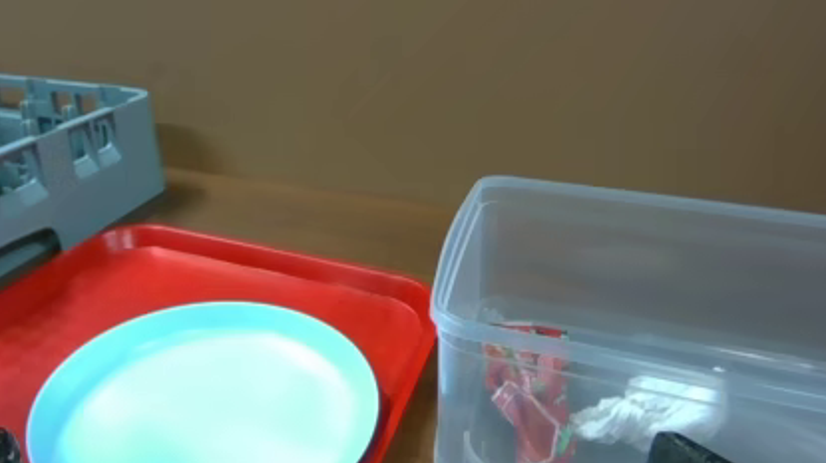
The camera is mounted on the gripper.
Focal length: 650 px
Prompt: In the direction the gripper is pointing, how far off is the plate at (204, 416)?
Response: Around 21.2 centimetres

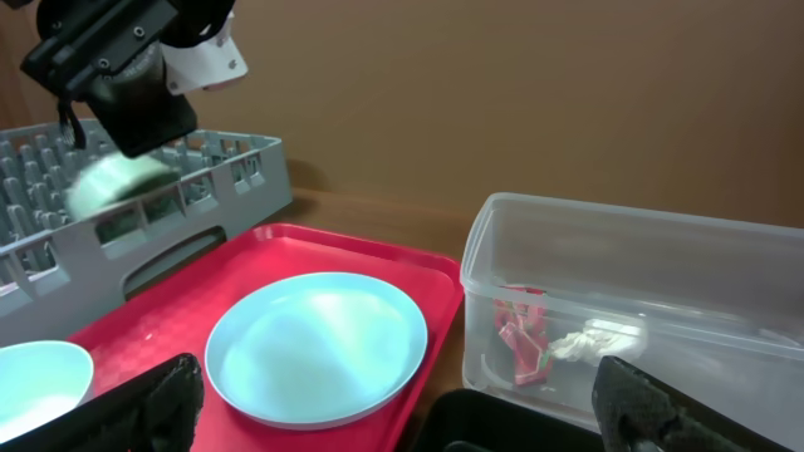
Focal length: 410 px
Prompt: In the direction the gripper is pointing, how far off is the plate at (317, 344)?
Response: Around 21.2 centimetres

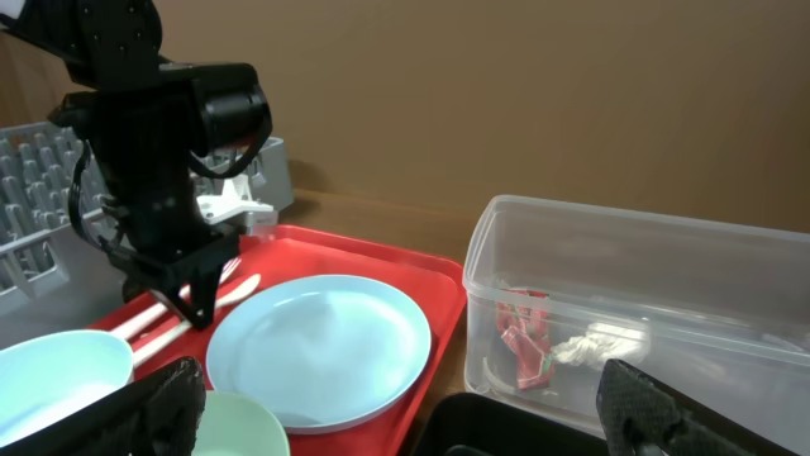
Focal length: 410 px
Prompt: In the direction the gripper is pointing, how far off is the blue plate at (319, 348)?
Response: Around 21.0 centimetres

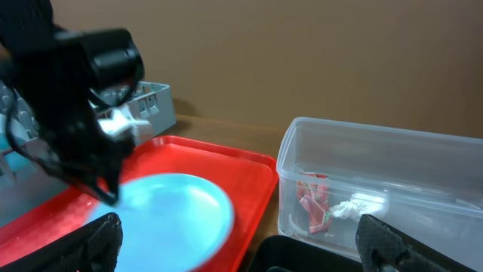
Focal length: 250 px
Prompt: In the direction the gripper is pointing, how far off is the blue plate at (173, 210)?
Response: Around 20.7 centimetres

